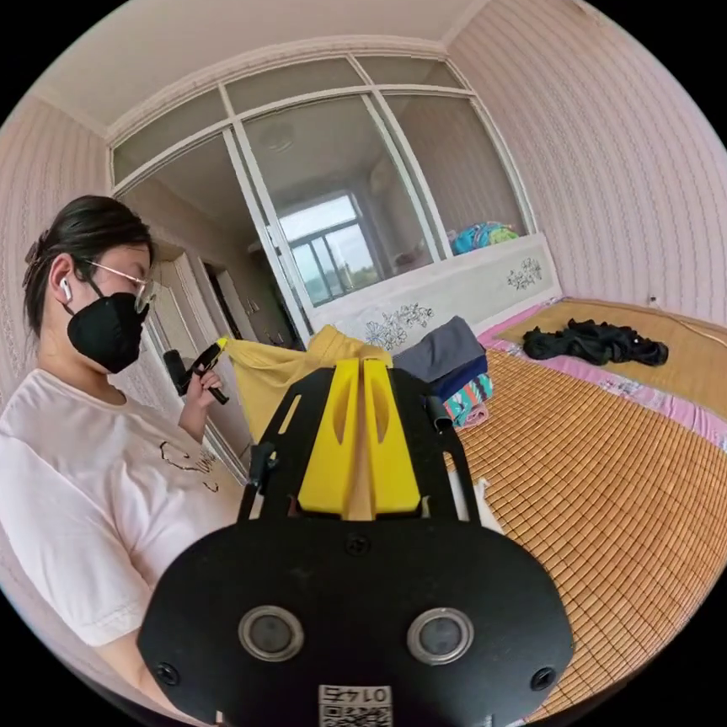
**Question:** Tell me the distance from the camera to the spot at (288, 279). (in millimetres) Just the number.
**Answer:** 1033

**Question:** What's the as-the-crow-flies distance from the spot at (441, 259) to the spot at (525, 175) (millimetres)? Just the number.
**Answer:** 1088

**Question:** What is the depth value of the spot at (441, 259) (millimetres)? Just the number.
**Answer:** 1149

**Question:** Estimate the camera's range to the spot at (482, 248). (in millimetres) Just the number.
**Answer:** 1166

